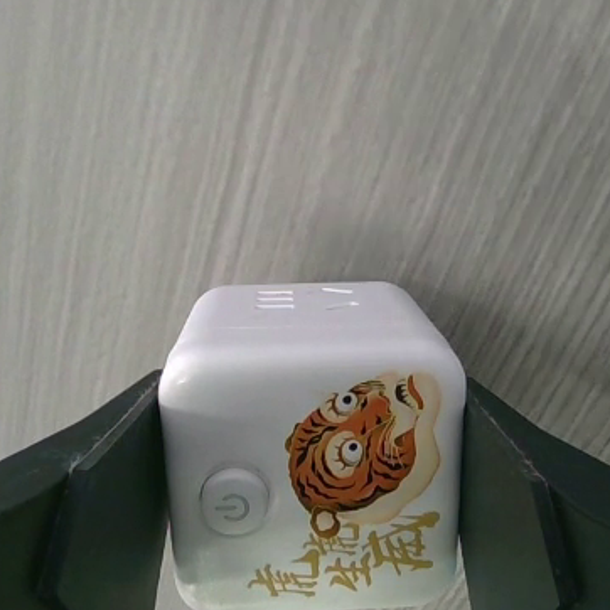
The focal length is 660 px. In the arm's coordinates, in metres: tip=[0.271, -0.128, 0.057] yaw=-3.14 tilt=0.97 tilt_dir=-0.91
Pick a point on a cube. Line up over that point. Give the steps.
Cube: pixel (312, 450)
Where the gripper would land: (422, 361)
Error right in the picture ≈ 0.023 m (measured parallel to the ground, though from here the point appears left of the landing spot)
Error up in the picture ≈ 0.000 m
Picture right, in the arm's axes = (cos(yaw), sin(yaw)) = (cos(-3.14), sin(-3.14)) = (-1.000, -0.002)
Picture up, in the arm's axes = (-sin(yaw), cos(yaw)) = (0.002, -1.000)
Move = error right · picture right + error up · picture up = 0.023 · (-1.000, -0.002) + 0.000 · (0.002, -1.000) = (-0.023, 0.000) m
New position = tip + move = (0.271, -0.128) + (-0.023, 0.000) = (0.248, -0.128) m
Length of the move = √((-0.023)² + 0.000²) = 0.023 m
Lined up before moving (within 0.02 m)? 0.023 ≥ 0.02, so no
